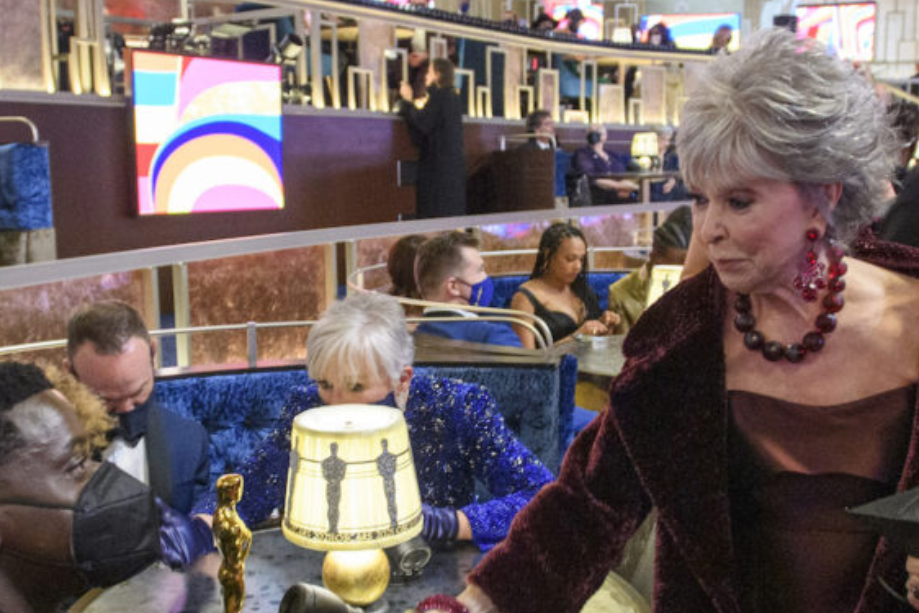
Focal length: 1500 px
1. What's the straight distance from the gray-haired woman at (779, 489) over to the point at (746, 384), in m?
Around 0.136 meters.
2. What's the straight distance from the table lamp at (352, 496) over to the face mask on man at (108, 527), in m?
Around 0.610 meters.
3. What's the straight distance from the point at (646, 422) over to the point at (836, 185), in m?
Around 0.362 meters.
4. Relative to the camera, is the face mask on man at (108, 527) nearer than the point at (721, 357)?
yes
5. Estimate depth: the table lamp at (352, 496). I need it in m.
Roughly 2.150 meters from the viewpoint.
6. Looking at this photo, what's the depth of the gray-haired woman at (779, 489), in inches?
Approximately 72.2 inches.
